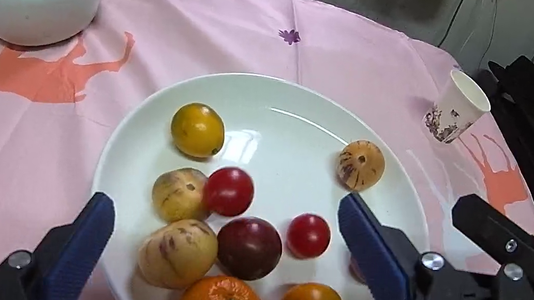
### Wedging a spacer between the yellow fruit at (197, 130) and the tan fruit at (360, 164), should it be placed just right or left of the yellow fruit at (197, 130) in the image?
Right

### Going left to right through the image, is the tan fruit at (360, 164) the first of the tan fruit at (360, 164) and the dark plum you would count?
No

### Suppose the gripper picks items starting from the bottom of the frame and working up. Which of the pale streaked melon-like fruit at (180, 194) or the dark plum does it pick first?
The dark plum

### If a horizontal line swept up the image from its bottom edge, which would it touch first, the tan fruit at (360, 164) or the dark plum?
The dark plum

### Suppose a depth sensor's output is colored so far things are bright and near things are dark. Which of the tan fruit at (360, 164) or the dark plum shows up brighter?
The tan fruit

